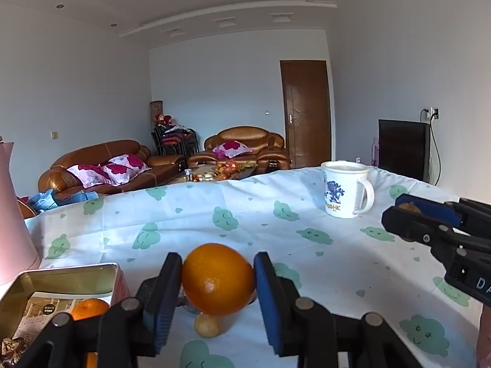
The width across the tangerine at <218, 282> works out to 3.6 cm.
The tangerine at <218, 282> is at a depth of 10.3 cm.
